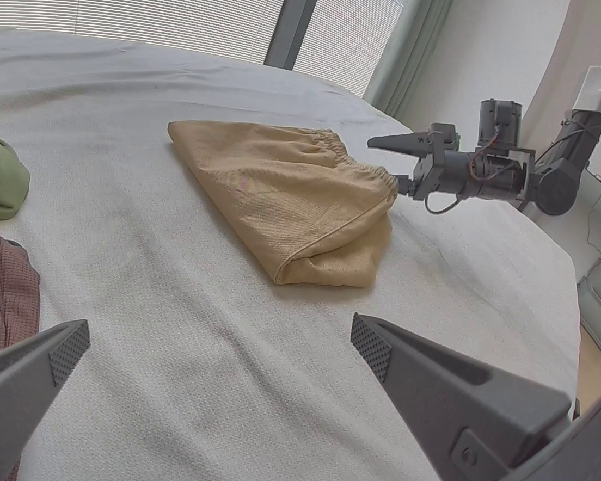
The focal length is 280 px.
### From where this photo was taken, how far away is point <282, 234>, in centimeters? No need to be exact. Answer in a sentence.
Point <282, 234> is at a depth of 26 cm.

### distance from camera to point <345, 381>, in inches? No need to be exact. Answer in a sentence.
From the lens, point <345, 381> is about 9 in away.

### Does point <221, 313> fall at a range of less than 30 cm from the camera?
Yes

